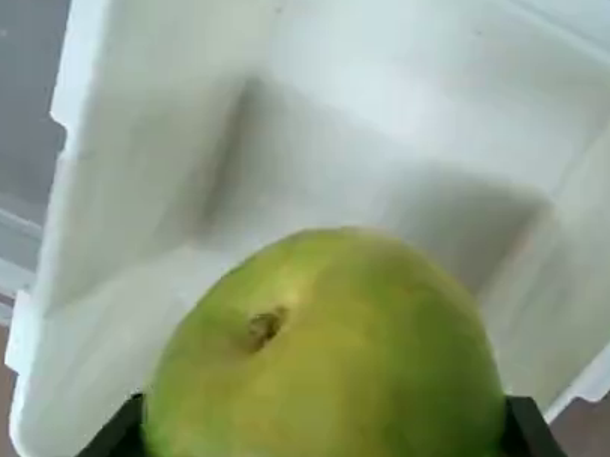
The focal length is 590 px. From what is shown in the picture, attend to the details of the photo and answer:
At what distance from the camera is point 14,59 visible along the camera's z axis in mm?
277

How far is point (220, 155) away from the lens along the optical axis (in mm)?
258

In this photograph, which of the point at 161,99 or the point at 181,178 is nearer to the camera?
the point at 161,99

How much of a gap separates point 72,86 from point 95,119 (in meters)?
0.010

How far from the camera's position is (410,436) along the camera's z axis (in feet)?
0.365

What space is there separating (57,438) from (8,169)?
14.5cm

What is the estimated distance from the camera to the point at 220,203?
27.0 cm

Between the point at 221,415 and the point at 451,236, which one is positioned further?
the point at 451,236

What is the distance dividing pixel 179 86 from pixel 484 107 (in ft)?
0.368

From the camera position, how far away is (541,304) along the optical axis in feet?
0.636

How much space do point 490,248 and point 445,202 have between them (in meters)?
0.028

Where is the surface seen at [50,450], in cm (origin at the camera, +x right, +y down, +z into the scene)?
(-9.3, 8.2, 22.7)

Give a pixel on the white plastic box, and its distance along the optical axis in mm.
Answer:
(379, 131), 235 mm

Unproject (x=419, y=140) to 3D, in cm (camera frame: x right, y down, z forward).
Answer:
(4.6, -3.5, 23.1)

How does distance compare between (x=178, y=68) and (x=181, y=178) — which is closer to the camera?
(x=178, y=68)

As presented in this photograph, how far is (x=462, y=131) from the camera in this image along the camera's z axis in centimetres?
22.4

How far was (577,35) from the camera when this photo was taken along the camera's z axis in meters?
0.110

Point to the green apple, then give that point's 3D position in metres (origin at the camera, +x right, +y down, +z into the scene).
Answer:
[331, 402], at (0.005, 0.033, 0.111)

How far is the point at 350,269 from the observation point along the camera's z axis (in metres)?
0.129
